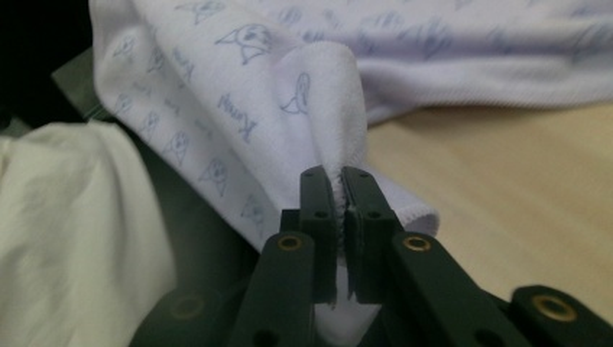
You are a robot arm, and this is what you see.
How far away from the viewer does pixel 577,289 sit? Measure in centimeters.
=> ~14.1 cm
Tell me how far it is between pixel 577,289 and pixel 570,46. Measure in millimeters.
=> ~139 mm
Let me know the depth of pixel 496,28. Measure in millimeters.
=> ~188 mm
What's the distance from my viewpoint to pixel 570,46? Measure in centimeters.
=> ~18.5 cm
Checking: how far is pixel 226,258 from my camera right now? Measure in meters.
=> ~0.214 m
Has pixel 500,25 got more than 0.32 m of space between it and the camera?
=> nope
